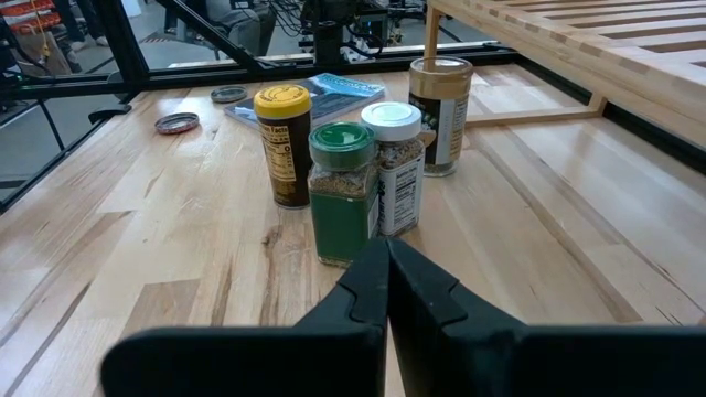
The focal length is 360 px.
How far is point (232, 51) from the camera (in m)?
0.637
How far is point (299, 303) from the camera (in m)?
0.258
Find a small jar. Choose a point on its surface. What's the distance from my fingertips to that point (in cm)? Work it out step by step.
Where the fingertips would meet: at (387, 259), depth ≈ 10.9 cm
Small jar: at (342, 141), depth ≈ 23.1 cm
Ahead = object depth − fingertip depth = 23.1 − 10.9 = 12.2 cm
Right of the fingertips ≈ -1.7 cm
Down from the fingertips ≈ -5.5 cm
Total distance = √(ahead² + right² + down²) = √(12.2² + (-1.7)² + (-5.5)²) = 13.5 cm
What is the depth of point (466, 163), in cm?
40.3
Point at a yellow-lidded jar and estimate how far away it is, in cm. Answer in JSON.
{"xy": [282, 100], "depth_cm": 29.3}
